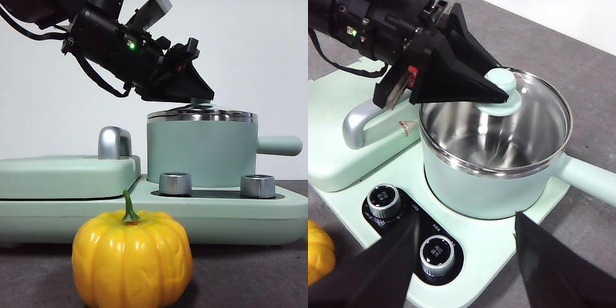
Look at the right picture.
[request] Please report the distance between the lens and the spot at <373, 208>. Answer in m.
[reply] Around 0.306 m.
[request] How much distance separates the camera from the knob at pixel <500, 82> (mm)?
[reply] 266 mm.
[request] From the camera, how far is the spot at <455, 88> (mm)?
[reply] It's about 251 mm away.
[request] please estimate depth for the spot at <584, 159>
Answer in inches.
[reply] 17.7 in.
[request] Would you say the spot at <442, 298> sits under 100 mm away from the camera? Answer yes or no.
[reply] No
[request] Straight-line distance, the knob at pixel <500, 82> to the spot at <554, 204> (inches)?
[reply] ~6.4 in
